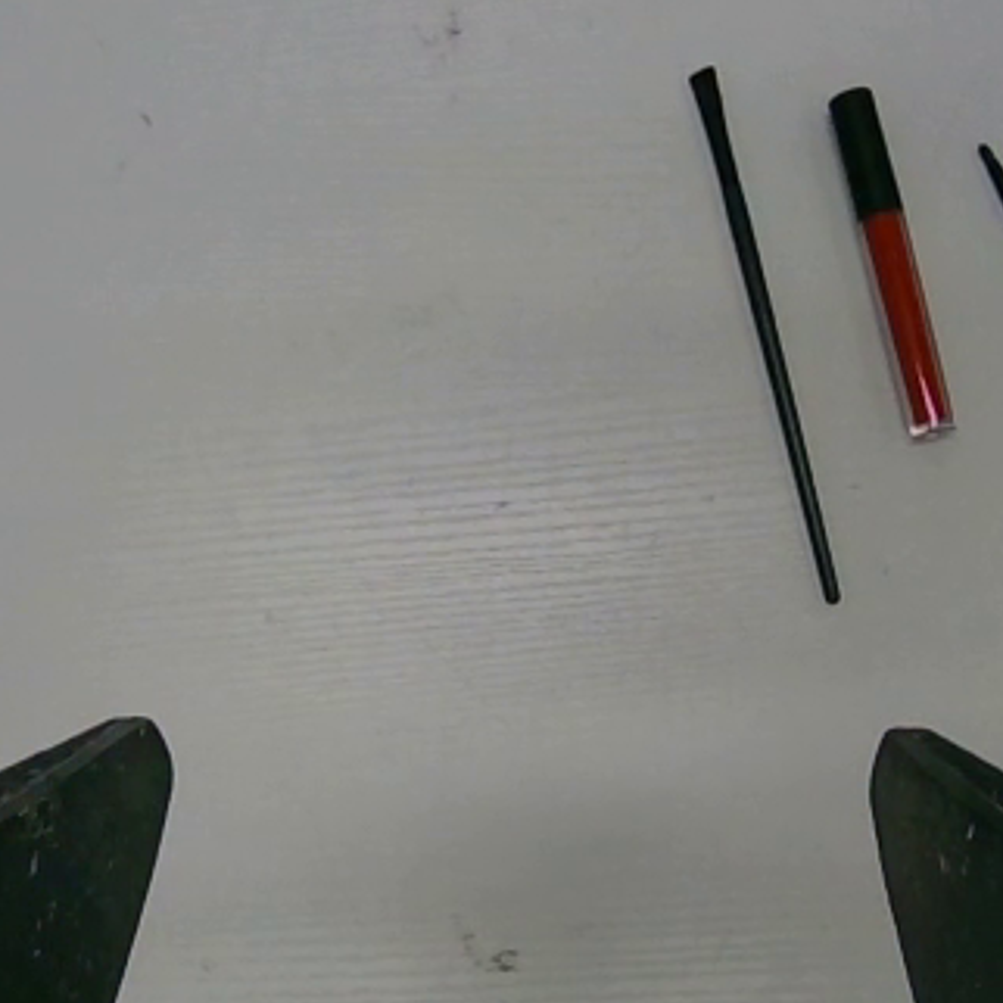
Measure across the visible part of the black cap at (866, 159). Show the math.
True size ≈ 3.7 cm
Endpoints: (847, 90), (880, 211)
Size in the image = √((880 − 847)² + (211 − 90)²) = 125 px
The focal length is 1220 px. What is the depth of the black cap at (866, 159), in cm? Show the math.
Distance from the camera = focal length × true size / size in the image = 1220 × 3.7 / 125 = 36.1 cm
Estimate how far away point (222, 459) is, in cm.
35.3
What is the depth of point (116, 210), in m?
0.359
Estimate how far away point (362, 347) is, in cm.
35.6
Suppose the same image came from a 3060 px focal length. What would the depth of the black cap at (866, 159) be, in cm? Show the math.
Distance from the camera = focal length × true size / size in the image = 3060 × 3.7 / 125 = 90.6 cm
